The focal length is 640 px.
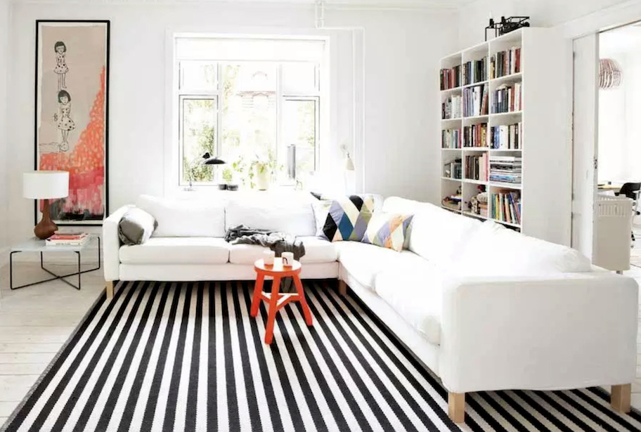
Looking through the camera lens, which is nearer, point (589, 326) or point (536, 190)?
point (589, 326)

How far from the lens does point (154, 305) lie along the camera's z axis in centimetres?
478

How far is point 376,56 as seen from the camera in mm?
6473

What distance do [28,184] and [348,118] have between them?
308 cm

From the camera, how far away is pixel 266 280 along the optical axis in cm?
557

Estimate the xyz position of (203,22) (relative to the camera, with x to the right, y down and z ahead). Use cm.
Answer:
(-115, -191, 626)

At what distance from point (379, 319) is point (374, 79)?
2.99 metres

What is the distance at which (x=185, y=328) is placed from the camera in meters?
4.16

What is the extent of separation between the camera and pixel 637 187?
28.5ft

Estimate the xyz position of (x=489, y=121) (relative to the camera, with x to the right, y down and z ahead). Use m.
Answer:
(1.44, -0.81, 5.43)

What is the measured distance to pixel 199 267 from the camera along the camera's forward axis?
5.06 m

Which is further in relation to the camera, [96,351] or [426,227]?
[426,227]

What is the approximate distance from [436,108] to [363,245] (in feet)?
6.93

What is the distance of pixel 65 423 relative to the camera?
267 cm

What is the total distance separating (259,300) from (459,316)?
2021 mm

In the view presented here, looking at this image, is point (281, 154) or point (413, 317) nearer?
point (413, 317)

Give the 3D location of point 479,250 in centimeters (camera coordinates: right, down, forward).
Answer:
(94, 20, 374)

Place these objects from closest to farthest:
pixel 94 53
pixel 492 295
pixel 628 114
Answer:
1. pixel 492 295
2. pixel 94 53
3. pixel 628 114

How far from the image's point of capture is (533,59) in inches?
190

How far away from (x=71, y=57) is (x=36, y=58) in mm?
343

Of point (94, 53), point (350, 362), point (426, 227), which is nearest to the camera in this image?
point (350, 362)

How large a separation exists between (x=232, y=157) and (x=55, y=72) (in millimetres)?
1902

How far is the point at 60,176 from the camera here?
562 centimetres
